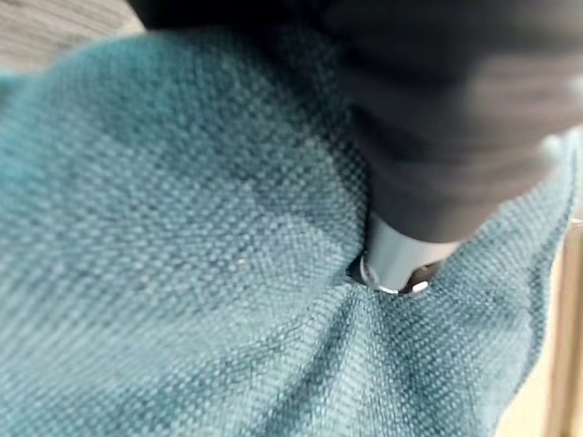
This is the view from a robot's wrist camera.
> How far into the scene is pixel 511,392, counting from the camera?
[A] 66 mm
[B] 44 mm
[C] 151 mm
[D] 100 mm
D
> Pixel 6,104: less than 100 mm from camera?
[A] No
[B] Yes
B
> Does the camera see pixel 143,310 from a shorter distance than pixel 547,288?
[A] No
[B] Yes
B
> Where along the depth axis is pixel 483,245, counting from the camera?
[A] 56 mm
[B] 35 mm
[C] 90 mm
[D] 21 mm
C
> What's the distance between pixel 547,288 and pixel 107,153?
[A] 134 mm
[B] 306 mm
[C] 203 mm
A
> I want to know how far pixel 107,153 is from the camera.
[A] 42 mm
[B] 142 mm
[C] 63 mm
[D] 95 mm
C
